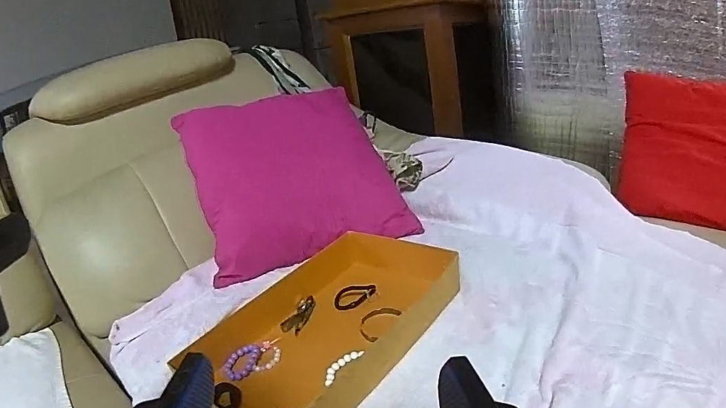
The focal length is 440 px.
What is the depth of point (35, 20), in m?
2.973
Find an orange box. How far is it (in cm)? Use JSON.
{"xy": [415, 278], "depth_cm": 64.9}
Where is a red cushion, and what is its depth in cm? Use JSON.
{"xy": [671, 157], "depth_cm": 74.4}
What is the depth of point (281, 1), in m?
4.098
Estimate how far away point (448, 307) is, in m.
0.583
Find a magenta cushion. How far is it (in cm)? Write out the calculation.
Position in the image: (289, 173)
Edge pixels: (199, 201), (377, 152)
Size in pixels = √((377 − 199)² + (201 − 152)²) = 185 px
Physical size ≈ 35.8 cm
Depth = focal length × physical size ÷ size in pixels = 440 × 35.8 ÷ 185 = 85.1 cm
